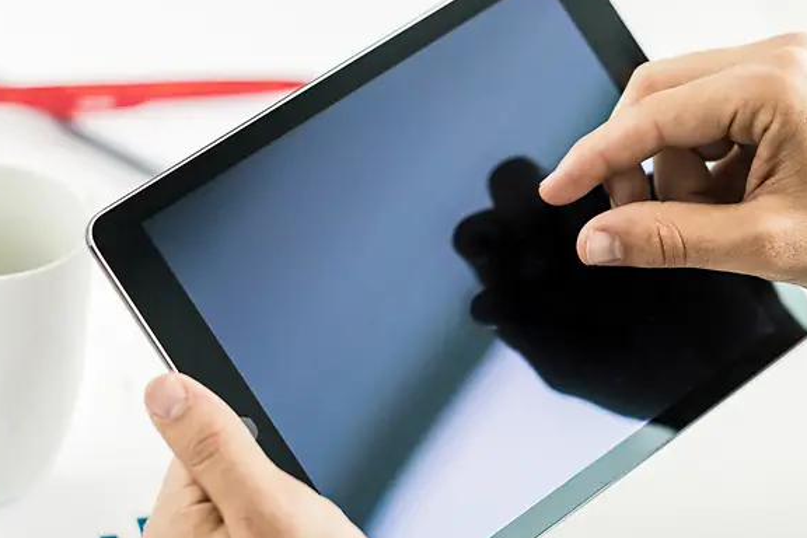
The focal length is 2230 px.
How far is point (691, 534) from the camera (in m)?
0.791
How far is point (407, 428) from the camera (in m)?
0.718
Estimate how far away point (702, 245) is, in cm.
74.9
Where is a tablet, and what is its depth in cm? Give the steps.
Position in the image: (436, 285)
Opposite edges: (184, 161), (699, 414)
Size in pixels = √((699 − 184)² + (414 − 161)²) = 574 px
True size ≈ 18.8 cm
Depth = focal length × true size ÷ size in pixels = 2230 × 18.8 ÷ 574 = 73.0 cm
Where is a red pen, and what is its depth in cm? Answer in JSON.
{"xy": [122, 94], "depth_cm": 86.2}
